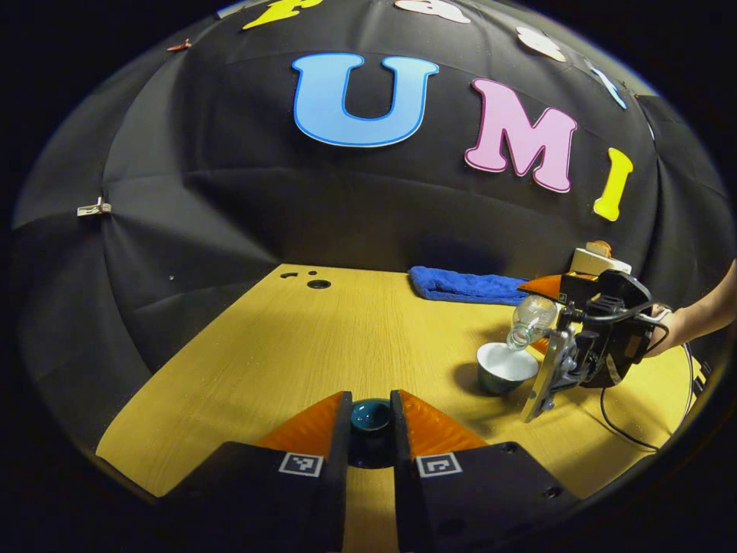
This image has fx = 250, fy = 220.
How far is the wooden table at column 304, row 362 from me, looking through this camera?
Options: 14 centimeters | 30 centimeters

30 centimeters

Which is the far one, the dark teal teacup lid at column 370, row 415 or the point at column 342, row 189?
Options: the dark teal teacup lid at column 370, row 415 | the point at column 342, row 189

the point at column 342, row 189

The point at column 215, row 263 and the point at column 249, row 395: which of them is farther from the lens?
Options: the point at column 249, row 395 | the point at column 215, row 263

the point at column 215, row 263

